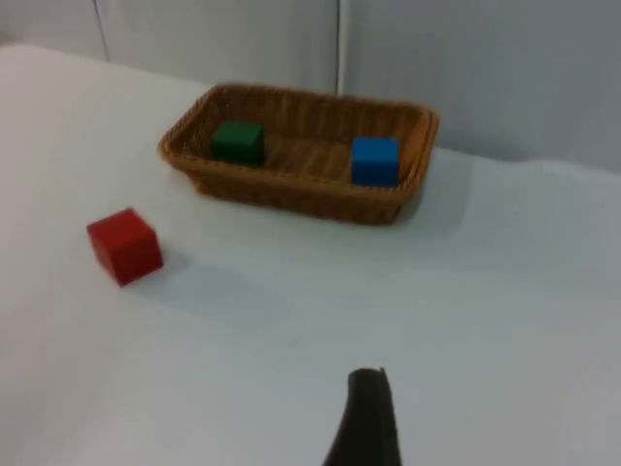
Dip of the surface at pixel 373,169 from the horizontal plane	88°
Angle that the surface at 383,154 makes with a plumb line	89°
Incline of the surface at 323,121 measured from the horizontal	72°
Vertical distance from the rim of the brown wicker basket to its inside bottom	0.053 m
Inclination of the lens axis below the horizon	39°
